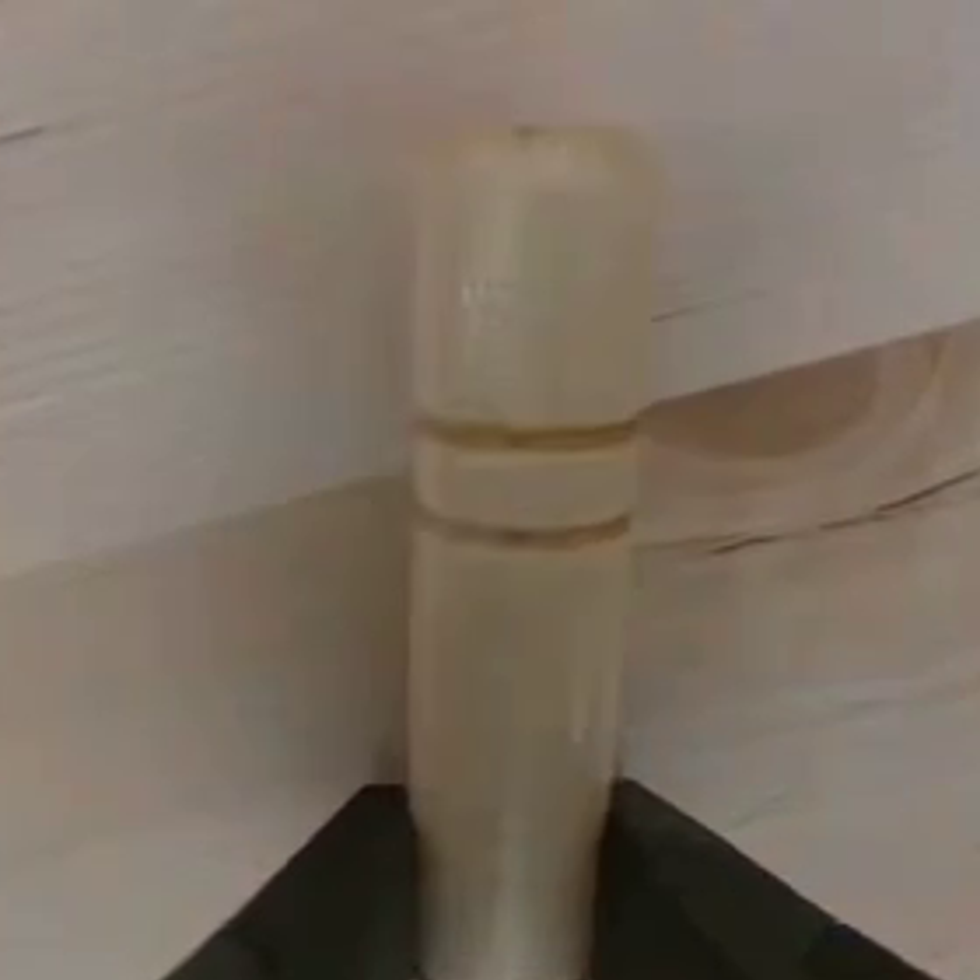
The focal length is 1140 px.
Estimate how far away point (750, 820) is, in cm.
11.1
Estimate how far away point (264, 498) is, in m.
0.10
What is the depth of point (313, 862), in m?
0.08
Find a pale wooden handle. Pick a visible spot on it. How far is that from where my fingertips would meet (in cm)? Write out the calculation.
Where the fingertips would meet: pixel (500, 832), depth ≈ 10.9 cm
Pale wooden handle: pixel (544, 194), depth ≈ 7.5 cm
Ahead = object depth - fingertip depth = 7.5 - 10.9 = -3.4 cm
Right of the fingertips ≈ 0.0 cm
Down from the fingertips ≈ -4.8 cm
Distance = √(ahead² + right² + down²) = √((-3.4)² + 0.0² + (-4.8)²) = 5.9 cm
